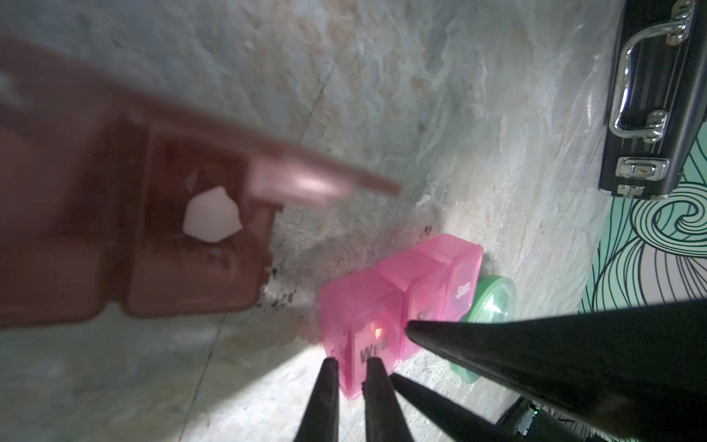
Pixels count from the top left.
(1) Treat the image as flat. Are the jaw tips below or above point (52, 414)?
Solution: Above
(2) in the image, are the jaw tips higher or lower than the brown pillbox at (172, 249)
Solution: Lower
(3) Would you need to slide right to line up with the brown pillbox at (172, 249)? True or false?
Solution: False
